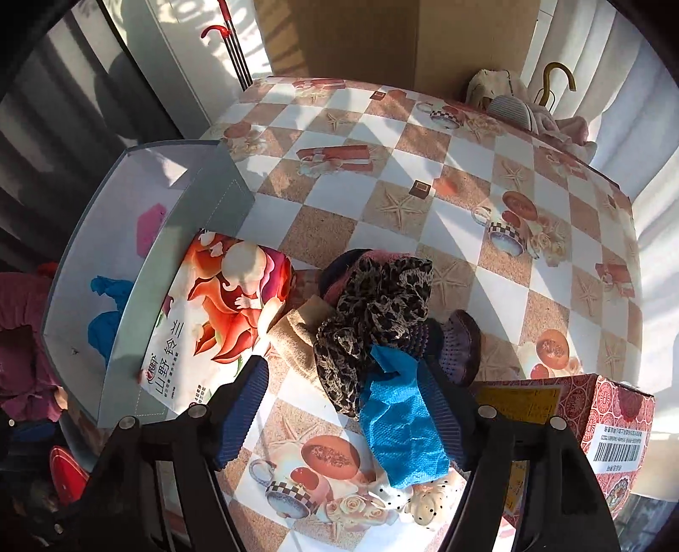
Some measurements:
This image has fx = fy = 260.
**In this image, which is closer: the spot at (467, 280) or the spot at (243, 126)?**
The spot at (467, 280), it seems.

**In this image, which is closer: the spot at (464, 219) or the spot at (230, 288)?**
The spot at (230, 288), it seems.

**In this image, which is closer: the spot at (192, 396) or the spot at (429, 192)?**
The spot at (192, 396), it seems.

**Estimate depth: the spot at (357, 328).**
The depth is 15.6 cm.

